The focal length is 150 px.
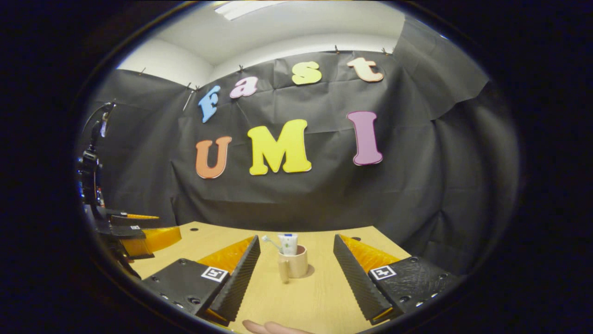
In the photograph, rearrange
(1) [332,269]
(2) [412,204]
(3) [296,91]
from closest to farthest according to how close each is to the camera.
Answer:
(1) [332,269]
(2) [412,204]
(3) [296,91]

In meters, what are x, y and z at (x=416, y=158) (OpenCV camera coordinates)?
(0.616, -0.069, 0.581)

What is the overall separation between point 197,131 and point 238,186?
0.67m

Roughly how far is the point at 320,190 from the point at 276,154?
0.32m

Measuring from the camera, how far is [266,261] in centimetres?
40.1

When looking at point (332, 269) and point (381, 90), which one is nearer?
point (332, 269)

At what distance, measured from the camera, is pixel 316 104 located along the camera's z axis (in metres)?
0.76

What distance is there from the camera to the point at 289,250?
1.051 feet

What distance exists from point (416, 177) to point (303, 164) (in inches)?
23.74

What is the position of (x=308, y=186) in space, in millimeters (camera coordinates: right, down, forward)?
(55, 87, 726)

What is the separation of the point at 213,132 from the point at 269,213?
0.74 meters

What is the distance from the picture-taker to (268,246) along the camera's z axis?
20.71 inches

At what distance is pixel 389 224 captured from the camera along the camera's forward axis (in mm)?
604

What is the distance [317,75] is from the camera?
31.18 inches

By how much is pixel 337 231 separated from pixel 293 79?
1.07 meters

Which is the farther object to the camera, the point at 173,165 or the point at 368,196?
the point at 173,165

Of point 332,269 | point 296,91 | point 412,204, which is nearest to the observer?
point 332,269

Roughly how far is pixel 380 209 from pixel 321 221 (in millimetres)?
312

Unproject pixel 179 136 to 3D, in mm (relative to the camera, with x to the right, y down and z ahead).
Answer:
(-1038, -339, 955)

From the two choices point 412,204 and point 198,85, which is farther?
point 198,85

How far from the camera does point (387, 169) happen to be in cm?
62.7

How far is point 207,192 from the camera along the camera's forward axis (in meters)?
0.85

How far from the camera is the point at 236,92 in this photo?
90.4 centimetres
